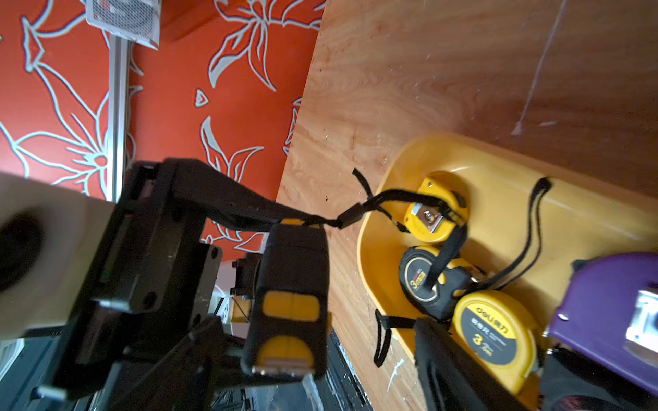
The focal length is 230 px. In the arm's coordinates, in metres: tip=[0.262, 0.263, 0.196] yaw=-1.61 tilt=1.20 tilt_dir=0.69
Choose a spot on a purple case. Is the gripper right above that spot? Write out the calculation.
Purple case: at (593, 317)
Going straight down, the gripper lands at: (323, 331)
Offset right in the picture ≈ 0.046 m
Offset up in the picture ≈ 0.001 m
Picture right, in the arm's axes = (cos(yaw), sin(yaw)) = (cos(-1.61), sin(-1.61)) = (-0.039, -0.999)
Picture up, in the arm's axes = (-sin(yaw), cos(yaw)) = (0.999, -0.039)
Move = offset right · picture right + offset up · picture up = 0.046 · (-0.039, -0.999) + 0.001 · (0.999, -0.039) = (-0.001, -0.046) m
New position = tip + move = (0.262, 0.263) + (-0.001, -0.046) = (0.261, 0.217) m
Distance to move = √((-0.001)² + (-0.046)²) = 0.046 m
Lined up (within 0.02 m)? 0.046 ≥ 0.02, so no
